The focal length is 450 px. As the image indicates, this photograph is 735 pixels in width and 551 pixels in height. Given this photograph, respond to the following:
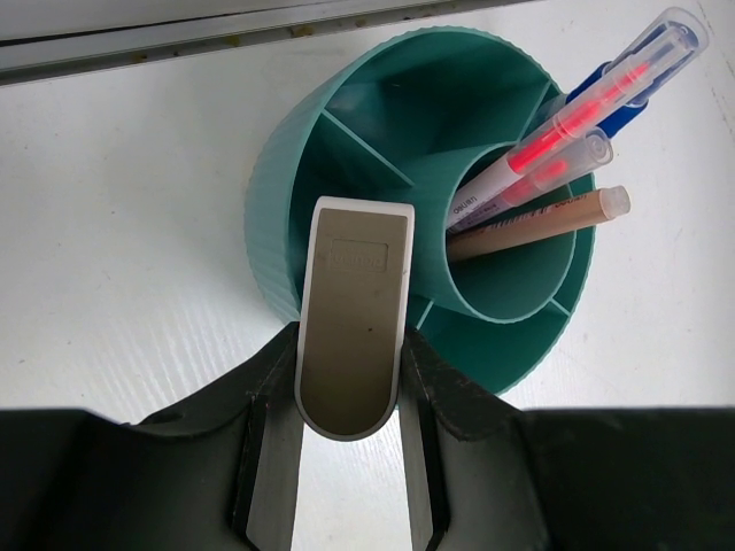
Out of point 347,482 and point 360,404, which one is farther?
point 347,482

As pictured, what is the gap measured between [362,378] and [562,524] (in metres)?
0.089

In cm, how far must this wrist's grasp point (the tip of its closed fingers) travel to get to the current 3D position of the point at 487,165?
7.1

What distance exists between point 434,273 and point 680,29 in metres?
0.089

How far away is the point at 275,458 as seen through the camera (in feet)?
0.323

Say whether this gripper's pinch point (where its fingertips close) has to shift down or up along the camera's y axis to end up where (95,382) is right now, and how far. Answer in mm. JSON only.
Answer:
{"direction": "down", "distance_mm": 30}

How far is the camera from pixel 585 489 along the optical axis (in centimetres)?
3.1

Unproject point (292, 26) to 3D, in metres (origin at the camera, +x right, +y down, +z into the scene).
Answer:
(-0.044, -0.144, 0.251)

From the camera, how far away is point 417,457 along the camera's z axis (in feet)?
0.297

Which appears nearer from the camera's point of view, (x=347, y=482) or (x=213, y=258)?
(x=213, y=258)

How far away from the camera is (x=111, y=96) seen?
0.638 ft

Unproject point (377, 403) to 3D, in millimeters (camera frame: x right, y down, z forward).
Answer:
(2, 32, 119)

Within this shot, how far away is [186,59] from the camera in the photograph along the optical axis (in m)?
0.206

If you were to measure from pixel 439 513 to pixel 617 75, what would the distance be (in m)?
0.108

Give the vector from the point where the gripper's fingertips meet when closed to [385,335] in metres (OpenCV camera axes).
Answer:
(0.010, -0.002, -0.030)

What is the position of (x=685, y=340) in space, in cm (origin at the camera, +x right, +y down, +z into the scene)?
(29.8, 5.5, 42.2)

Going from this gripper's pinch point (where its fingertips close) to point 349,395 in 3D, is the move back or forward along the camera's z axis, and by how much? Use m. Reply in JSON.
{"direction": "back", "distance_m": 0.030}

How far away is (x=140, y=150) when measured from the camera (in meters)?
0.202

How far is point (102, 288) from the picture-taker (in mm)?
202

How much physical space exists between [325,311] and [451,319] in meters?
0.116

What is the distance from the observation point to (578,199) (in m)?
0.140

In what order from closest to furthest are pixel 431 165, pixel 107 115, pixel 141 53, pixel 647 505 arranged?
pixel 647 505 < pixel 431 165 < pixel 107 115 < pixel 141 53

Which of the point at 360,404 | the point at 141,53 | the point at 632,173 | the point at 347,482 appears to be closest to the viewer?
the point at 360,404

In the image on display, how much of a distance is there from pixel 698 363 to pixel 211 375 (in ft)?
1.500

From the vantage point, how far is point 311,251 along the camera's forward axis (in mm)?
120

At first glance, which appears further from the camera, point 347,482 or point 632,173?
point 632,173

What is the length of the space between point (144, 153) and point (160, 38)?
0.064 metres
